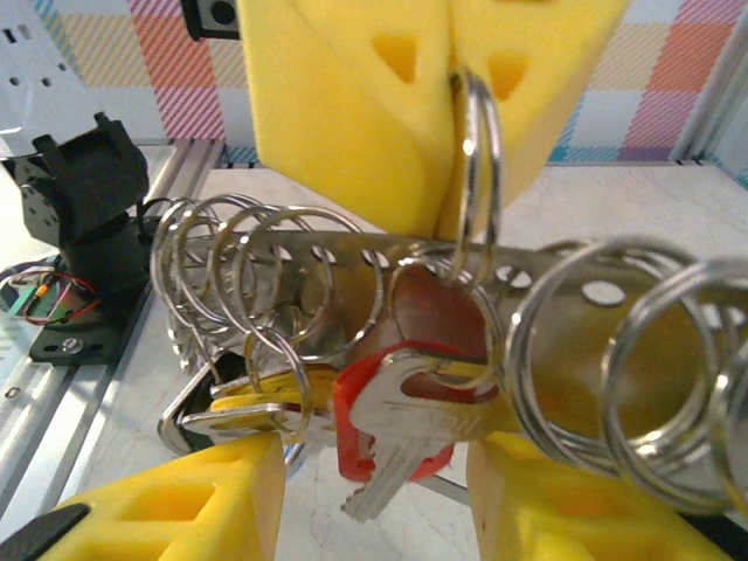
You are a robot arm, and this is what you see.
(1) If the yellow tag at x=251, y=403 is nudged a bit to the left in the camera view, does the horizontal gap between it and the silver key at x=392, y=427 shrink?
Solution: No
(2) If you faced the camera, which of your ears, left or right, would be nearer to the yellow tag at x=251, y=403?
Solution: Right
